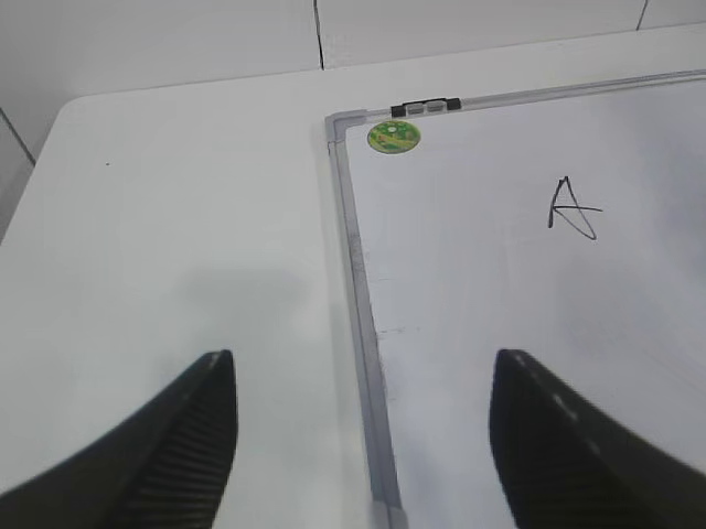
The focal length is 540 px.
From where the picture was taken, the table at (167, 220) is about 498 mm away.
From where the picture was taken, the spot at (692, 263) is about 422 mm away.
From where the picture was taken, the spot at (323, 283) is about 438 mm away.
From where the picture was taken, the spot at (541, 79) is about 603 mm away.
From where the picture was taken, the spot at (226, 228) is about 487 mm away.
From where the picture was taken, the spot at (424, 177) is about 507 mm away.
